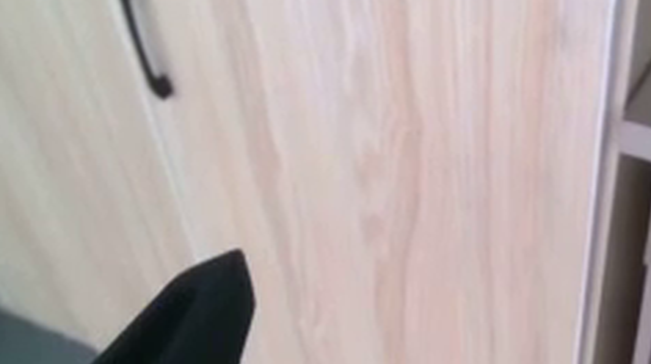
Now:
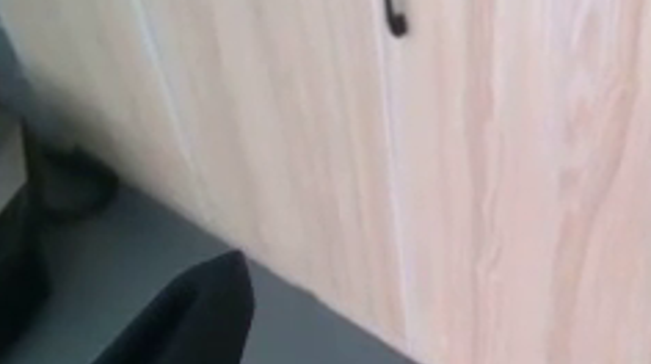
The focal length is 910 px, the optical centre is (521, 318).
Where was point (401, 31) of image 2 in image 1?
[166, 92]
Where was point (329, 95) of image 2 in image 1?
[107, 164]
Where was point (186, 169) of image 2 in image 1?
out of view
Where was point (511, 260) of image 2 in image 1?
[333, 312]
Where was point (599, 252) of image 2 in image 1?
[419, 294]
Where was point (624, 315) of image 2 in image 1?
[457, 353]
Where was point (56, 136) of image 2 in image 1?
out of view
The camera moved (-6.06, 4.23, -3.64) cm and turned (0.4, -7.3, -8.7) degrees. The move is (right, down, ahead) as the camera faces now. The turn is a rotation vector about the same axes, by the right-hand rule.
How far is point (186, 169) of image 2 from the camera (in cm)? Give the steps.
In image 1: out of view, so can't triangulate
Depth ≈ 128.2 cm
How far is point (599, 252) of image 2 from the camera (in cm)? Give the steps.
In image 1: (419, 294)
Lens distortion: small
Without the rotation = (419, 294) rotated by (-0.4, 7.3, 8.7) degrees = (539, 294)
Shift in x = 539 - 599 = -60 px
Pixels from centre = 539 - 521 = 18 px
Depth = (focal length * move right - pixels from centre * move ahead) / shift = (910 * (-6.06) - 18 * (-3.64)) / (-60) = (-5514.6 - (-65.52)) / (-60) = -5449.08 / (-60) = 90.8 cm
